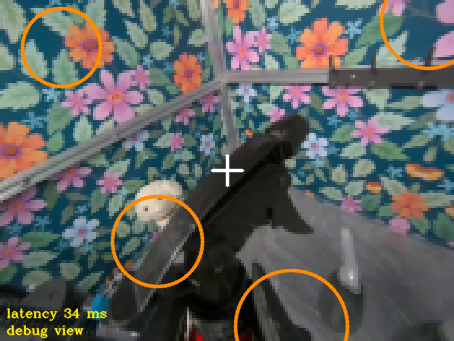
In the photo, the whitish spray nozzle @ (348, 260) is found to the right of the gripper.
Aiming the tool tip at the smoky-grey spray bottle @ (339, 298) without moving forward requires 0.238 m right and 0.282 m down.
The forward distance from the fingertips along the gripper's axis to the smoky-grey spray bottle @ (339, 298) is 0.159 m.
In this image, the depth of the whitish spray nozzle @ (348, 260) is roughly 0.325 m.
